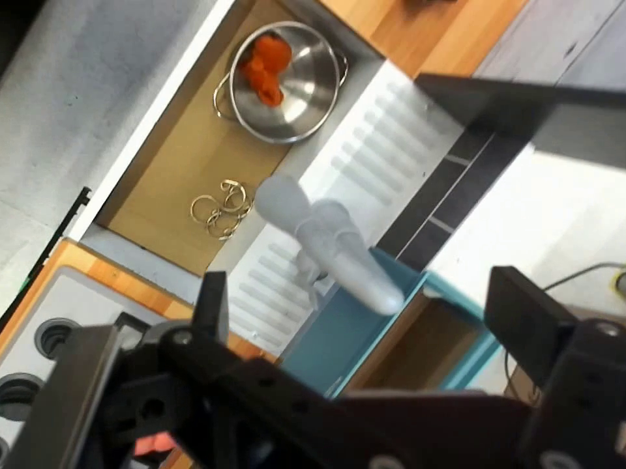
**Question:** Depth difference? pixel 573,227 vs. pixel 470,331. Give it in cm.
**Answer:** Around 136 centimeters, I think.

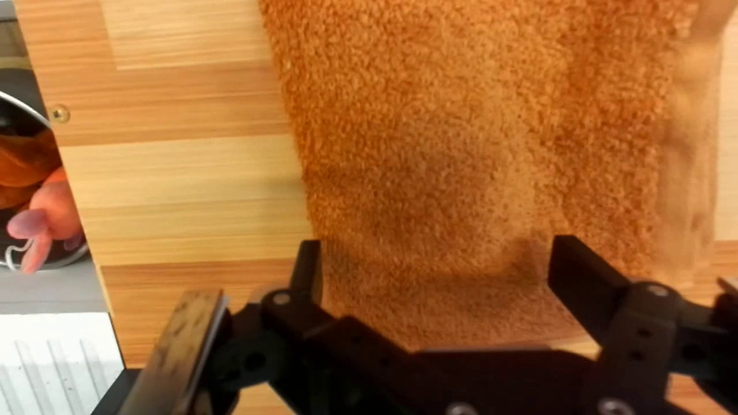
**Question:** Depth difference? pixel 278,141 vs. pixel 477,396. Give it in cm.
**Answer:** Around 11 centimeters, I think.

